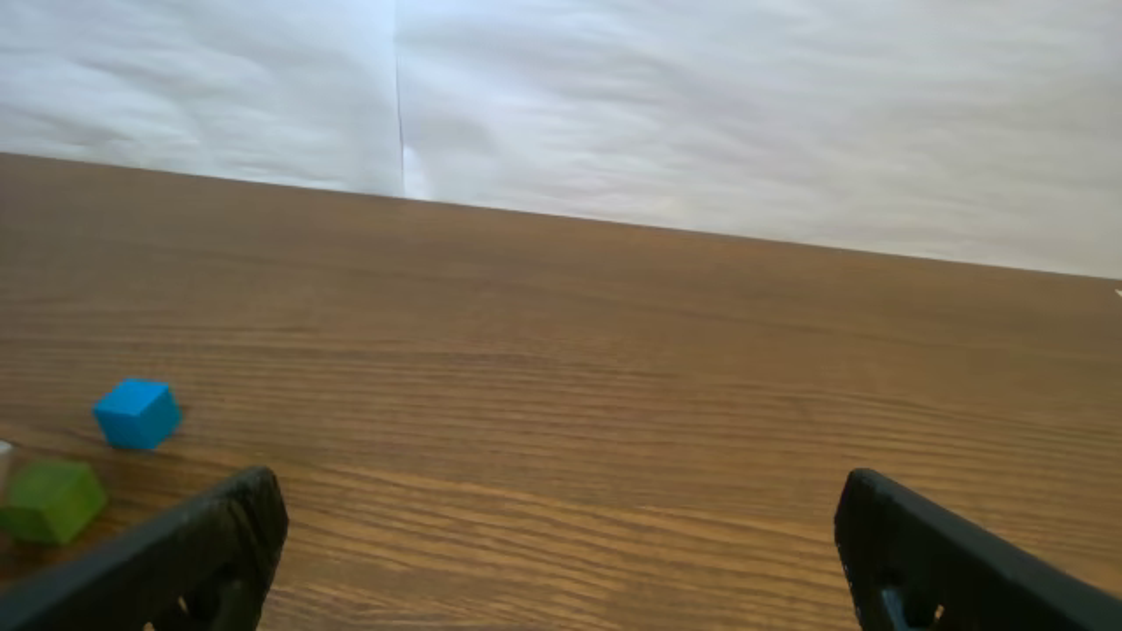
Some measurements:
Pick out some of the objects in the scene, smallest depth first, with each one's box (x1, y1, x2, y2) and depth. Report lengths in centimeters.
- green cube: [0, 461, 107, 545]; 25.3 cm
- blue cube: [93, 379, 181, 449]; 30.4 cm

